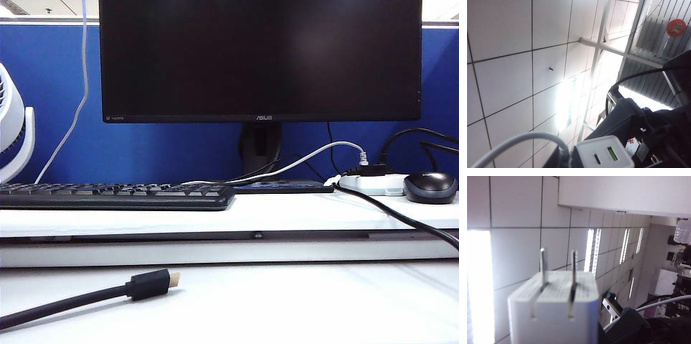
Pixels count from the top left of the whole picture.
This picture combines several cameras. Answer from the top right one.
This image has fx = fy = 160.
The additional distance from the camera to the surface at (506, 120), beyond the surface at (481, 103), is 1 ft.
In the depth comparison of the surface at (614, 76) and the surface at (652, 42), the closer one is the surface at (652, 42).
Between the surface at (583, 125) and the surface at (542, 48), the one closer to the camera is the surface at (542, 48).
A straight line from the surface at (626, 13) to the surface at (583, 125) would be 7 ft long.
